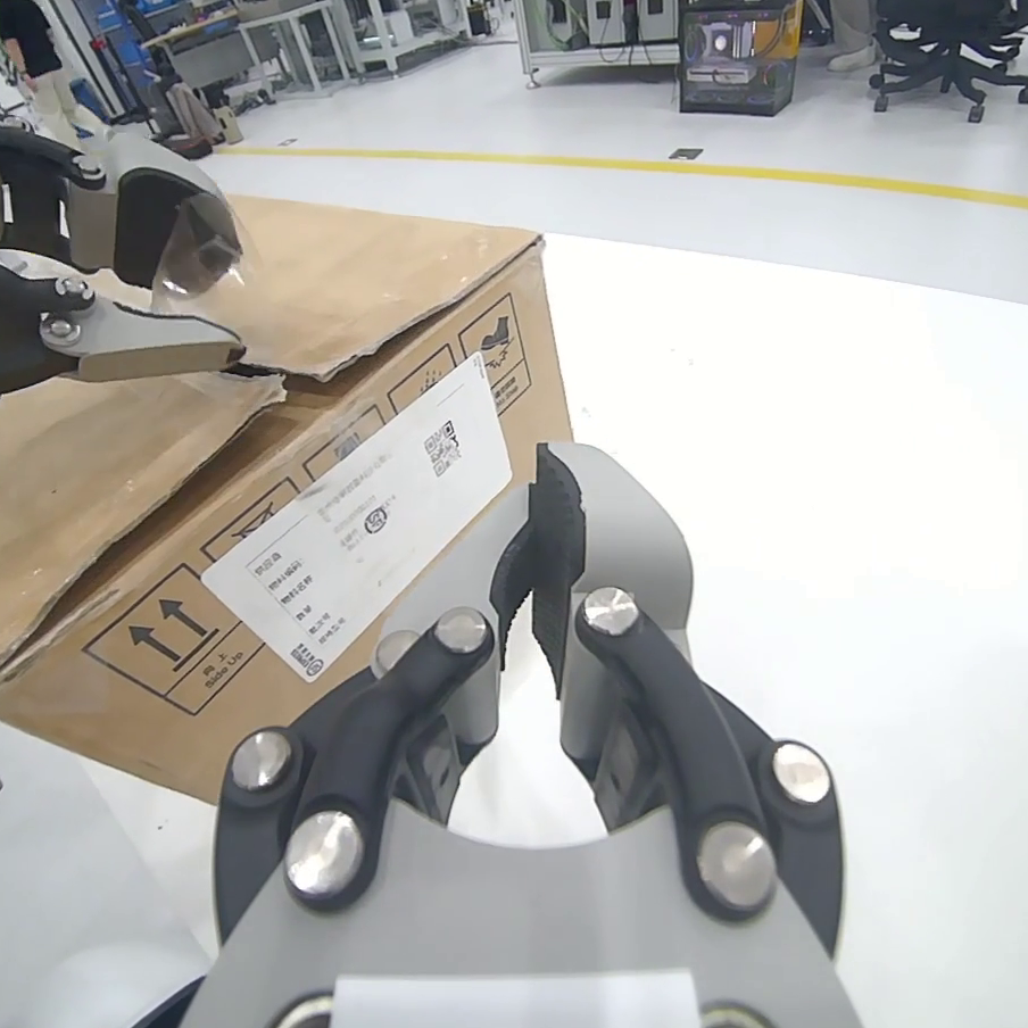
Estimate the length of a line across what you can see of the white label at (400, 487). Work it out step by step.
Physical size ≈ 12.6 cm
Edge pixels: (254, 631), (493, 397)
Size in pixels = √((493 − 254)² + (631 − 397)²) = 334 px
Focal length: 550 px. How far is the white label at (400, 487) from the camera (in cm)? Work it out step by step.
Distance from the camera = focal length × physical size ÷ size in pixels = 550 × 12.6 ÷ 334 = 20.7 cm
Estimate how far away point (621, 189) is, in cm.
215.9
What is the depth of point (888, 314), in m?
0.408
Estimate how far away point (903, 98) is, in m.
2.390
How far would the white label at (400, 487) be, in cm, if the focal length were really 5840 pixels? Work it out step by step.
Distance from the camera = focal length × physical size ÷ size in pixels = 5840 × 12.6 ÷ 334 = 220.3 cm
